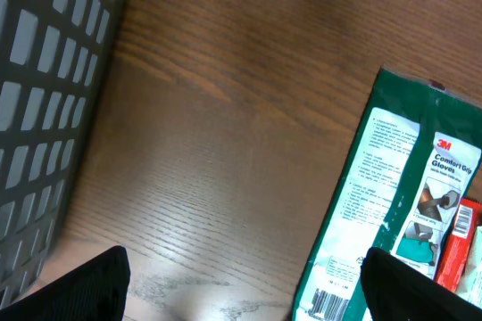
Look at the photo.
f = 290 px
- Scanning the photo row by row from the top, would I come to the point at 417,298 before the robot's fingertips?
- No
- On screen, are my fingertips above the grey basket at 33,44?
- No
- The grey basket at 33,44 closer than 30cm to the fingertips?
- Yes
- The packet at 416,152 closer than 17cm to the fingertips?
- No
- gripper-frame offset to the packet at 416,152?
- 17.4cm right, 4.8cm down, 19.3cm forward
